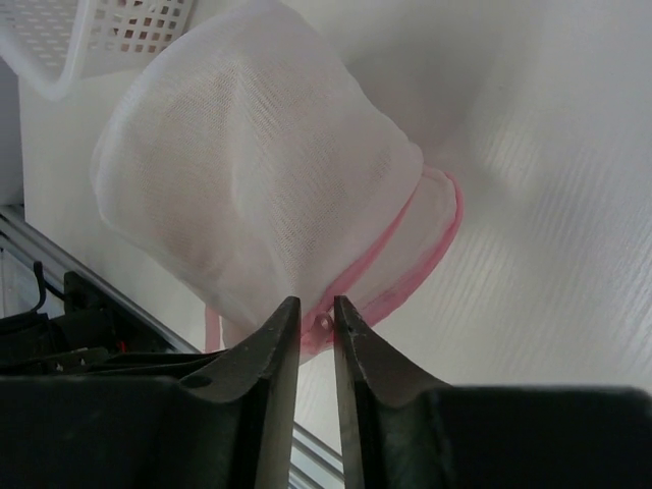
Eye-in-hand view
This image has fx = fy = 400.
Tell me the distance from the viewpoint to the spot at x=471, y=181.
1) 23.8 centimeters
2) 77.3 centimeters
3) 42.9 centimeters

1) 23.8 centimeters

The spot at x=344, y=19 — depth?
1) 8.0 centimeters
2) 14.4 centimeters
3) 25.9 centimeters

3) 25.9 centimeters

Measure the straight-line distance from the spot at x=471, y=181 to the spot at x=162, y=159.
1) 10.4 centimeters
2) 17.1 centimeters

2) 17.1 centimeters

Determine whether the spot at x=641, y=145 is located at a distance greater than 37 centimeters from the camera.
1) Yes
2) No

2) No

